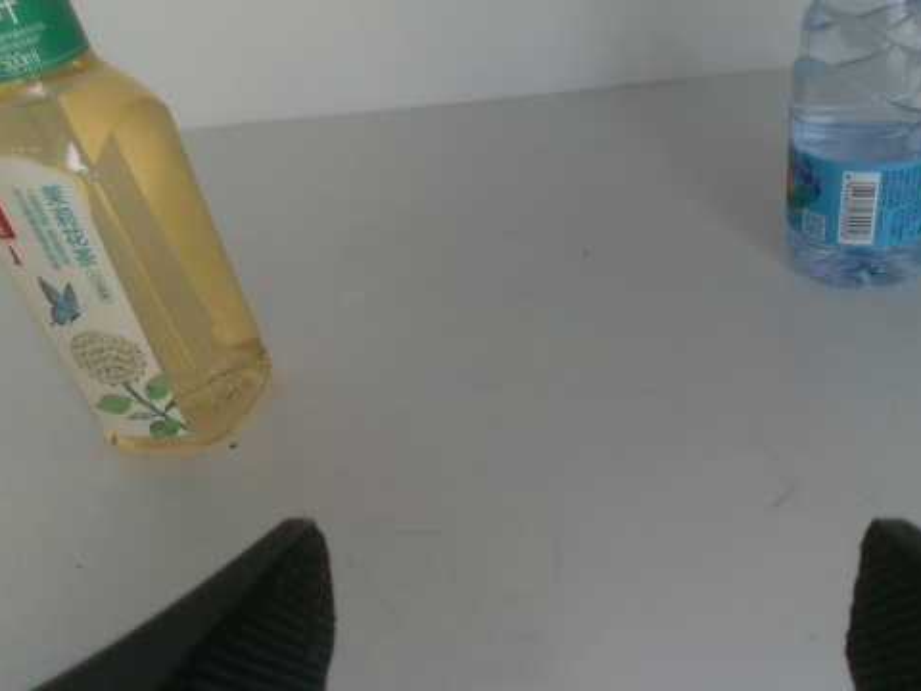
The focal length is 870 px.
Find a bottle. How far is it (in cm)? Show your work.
Location: (70, 166)
Opposite edges: (2, 264), (184, 157)
Span in the image = sqrt((184 - 2)^2 + (264 - 157)^2) = 211 px
Actual span: about 6.9 cm
Depth = focal length * actual span / span in the image = 870 * 6.9 / 211 = 28.5 cm
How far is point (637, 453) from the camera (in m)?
0.320
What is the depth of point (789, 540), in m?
0.281
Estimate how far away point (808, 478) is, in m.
0.301
